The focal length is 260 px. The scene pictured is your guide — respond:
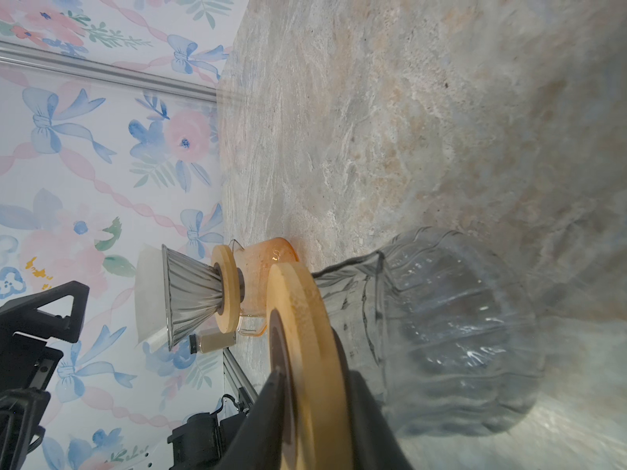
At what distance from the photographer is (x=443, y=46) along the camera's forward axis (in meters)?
0.166

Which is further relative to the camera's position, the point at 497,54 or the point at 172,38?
the point at 172,38

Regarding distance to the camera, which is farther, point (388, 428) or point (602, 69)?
point (602, 69)

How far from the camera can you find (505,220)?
141mm

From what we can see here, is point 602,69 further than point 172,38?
No

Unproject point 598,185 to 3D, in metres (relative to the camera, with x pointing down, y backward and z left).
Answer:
(-0.020, -0.111, -0.120)

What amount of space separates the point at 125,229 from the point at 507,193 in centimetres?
82.0

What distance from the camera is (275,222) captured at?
417 millimetres

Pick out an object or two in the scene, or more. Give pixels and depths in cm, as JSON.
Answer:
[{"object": "grey dripper", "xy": [194, 293], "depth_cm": 27.6}]

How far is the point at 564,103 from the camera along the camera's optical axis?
11.9 cm

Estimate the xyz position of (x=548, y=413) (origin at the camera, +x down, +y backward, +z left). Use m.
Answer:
(0.082, -0.128, -0.115)

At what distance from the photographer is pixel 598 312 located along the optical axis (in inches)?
4.43

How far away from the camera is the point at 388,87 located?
0.680 feet

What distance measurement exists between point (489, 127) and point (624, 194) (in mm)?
63

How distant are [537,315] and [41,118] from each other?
0.948m

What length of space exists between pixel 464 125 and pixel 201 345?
667 mm

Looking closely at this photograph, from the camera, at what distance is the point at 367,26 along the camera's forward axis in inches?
8.80

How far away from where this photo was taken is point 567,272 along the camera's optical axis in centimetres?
12.0
